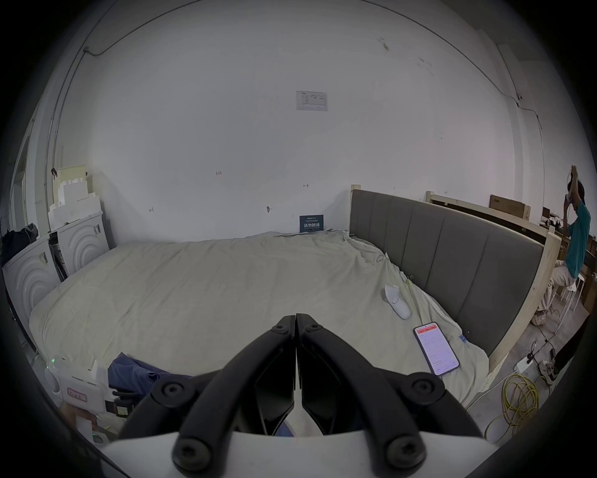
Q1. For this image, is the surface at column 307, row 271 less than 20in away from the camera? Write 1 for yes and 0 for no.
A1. 0

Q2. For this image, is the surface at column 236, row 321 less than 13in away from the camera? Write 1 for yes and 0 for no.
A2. 0

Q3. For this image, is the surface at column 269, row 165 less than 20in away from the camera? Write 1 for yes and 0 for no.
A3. 0

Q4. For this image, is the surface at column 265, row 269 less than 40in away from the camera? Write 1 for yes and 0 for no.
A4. 1

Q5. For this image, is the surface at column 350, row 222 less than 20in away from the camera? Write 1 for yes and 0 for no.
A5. 0

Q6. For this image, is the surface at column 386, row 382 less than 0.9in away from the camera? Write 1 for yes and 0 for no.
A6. 0

